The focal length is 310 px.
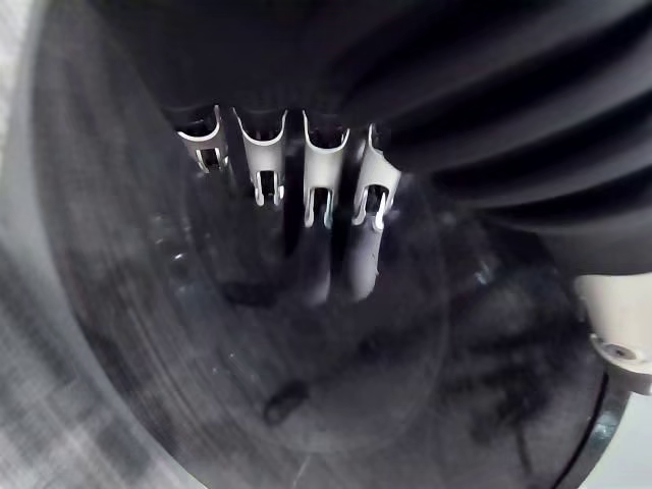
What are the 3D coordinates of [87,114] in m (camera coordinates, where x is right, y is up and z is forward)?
(-0.113, 0.064, 0.141)

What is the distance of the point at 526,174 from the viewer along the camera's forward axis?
62 mm

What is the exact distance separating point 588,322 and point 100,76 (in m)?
0.202

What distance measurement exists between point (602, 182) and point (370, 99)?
49 mm

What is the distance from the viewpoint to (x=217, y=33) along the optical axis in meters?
0.061

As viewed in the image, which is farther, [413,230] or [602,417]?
[413,230]

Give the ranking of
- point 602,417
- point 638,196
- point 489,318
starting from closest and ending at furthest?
1. point 638,196
2. point 602,417
3. point 489,318

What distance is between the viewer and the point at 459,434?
146mm

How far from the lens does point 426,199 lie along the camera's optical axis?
0.132 metres

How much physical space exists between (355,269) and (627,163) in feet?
0.369

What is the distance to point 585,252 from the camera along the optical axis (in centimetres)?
7.7

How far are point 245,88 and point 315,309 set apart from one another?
0.395ft

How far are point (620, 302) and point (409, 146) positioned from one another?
6.6cm

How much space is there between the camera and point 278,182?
0.469 feet

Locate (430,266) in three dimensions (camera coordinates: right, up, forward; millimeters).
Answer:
(45, -6, 144)

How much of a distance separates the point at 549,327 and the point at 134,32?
0.478ft

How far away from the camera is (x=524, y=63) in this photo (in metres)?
0.048

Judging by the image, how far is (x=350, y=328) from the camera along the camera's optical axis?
0.173 meters

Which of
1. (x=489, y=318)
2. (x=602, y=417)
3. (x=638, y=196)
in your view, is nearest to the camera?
(x=638, y=196)

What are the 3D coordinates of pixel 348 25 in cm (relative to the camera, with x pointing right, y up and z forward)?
(0.2, 3.8, 5.2)

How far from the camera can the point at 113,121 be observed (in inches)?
5.88

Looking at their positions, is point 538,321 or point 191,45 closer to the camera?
point 191,45

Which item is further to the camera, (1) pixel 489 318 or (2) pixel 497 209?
(1) pixel 489 318
